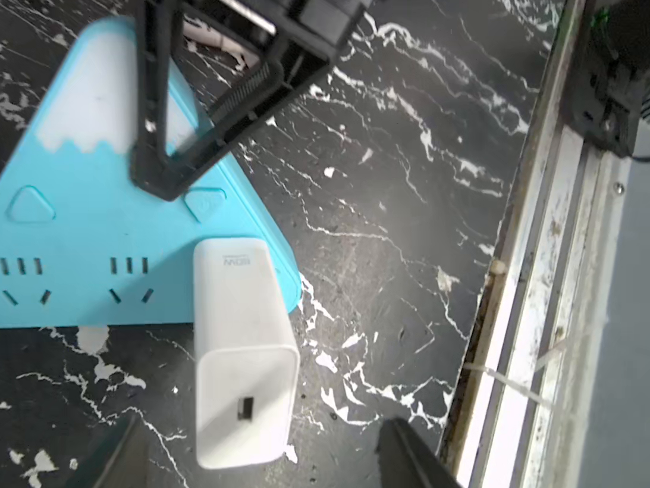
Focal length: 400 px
<question>How far does the spot at pixel <594, 331> sit from the spot at pixel <371, 112>?
A. 13 centimeters
B. 8 centimeters
C. 22 centimeters</question>
<answer>C</answer>
<question>Find the distance between the spot at pixel <341, 366> and the camera.
A. 3 centimeters
B. 24 centimeters
C. 6 centimeters
D. 12 centimeters</question>
<answer>B</answer>
<question>How far is the spot at pixel <587, 46> from me, looking through this camera?
A. 7 centimeters
B. 36 centimeters
C. 21 centimeters
D. 12 centimeters</question>
<answer>B</answer>
<question>How far is the spot at pixel <371, 112> from where the picture was taken?
A. 7 centimeters
B. 53 centimeters
C. 14 centimeters
D. 27 centimeters</question>
<answer>D</answer>
<question>How far from the camera would you say the spot at pixel <113, 406> is?
A. 11 centimeters
B. 19 centimeters</question>
<answer>B</answer>
<question>How far is the spot at pixel <587, 46> away from the spot at pixel <113, 406>?
A. 27 centimeters
B. 117 centimeters
C. 43 centimeters
D. 71 centimeters</question>
<answer>C</answer>
